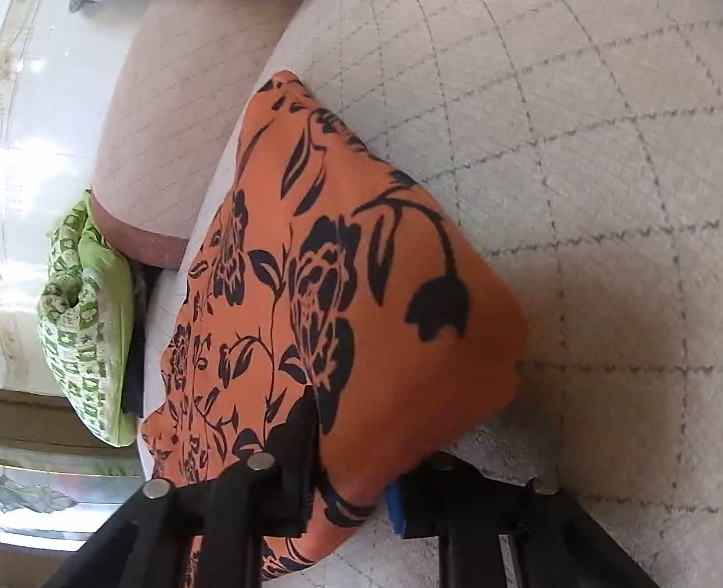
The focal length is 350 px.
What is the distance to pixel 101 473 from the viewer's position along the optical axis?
80.5cm

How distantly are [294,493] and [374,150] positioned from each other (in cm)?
14.1

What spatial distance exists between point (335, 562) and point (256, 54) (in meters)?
0.50

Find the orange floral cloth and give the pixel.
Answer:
(340, 272)

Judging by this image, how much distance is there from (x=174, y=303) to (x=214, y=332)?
32.3 cm

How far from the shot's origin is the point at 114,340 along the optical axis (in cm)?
47.4

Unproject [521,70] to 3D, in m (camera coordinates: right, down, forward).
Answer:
(0.057, -0.078, 0.093)

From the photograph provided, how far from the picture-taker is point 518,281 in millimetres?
93

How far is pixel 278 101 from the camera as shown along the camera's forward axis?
17.6cm

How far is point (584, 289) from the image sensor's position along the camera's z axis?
0.252ft

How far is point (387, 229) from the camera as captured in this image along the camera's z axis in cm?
8.1

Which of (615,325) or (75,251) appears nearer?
(615,325)

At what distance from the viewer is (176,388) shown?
0.933 feet

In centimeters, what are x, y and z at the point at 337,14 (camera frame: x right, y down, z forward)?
(-1.5, -21.3, 20.1)

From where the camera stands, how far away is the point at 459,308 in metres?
0.06

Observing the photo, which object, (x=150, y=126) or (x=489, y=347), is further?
(x=150, y=126)

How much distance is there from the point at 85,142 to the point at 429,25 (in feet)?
2.57

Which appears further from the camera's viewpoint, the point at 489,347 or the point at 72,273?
the point at 72,273
